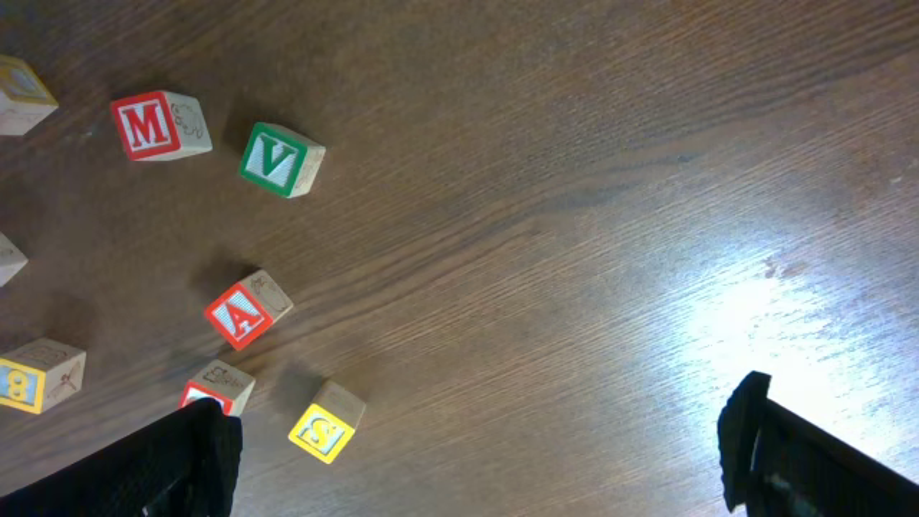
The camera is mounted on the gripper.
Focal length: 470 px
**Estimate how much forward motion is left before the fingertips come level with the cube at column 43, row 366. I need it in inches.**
around 5.9in

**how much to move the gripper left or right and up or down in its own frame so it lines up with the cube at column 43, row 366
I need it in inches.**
9.8in left; 4.1in down

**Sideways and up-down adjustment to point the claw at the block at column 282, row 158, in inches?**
3.6in left; 0.7in up

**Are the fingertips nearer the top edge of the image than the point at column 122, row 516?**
yes

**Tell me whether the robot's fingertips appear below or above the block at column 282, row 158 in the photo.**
below

